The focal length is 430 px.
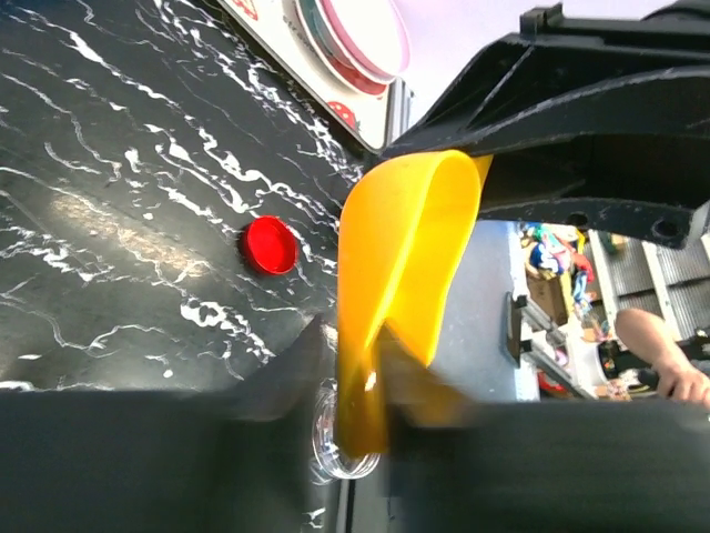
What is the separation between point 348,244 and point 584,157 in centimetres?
12.5

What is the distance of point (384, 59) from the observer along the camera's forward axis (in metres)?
0.668

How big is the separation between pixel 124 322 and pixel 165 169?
0.150 meters

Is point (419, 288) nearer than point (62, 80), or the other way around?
point (419, 288)

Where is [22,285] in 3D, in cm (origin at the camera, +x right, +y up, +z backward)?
(-22.8, -1.0, -29.2)

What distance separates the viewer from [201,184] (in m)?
0.427

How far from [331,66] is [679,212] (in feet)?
1.840

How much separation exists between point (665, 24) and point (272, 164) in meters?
0.420

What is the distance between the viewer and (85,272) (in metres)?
0.324

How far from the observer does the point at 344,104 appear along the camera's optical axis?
0.663 meters

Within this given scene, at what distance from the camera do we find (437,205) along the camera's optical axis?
176mm

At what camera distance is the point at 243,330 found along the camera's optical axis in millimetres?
419

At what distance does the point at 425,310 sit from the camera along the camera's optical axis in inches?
6.58

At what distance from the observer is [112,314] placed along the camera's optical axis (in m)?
0.330

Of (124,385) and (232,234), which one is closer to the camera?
(124,385)

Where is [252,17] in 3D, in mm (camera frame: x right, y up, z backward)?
(-134, 324, -549)

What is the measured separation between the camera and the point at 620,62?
0.154 m

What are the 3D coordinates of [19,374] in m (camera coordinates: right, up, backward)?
(-0.218, -0.067, -0.277)

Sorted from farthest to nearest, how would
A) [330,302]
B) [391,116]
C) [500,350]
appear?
[500,350]
[391,116]
[330,302]

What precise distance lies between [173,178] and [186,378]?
18.5 cm

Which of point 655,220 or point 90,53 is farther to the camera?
point 90,53

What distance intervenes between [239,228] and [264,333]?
0.368 ft

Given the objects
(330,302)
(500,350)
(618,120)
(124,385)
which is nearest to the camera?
(618,120)
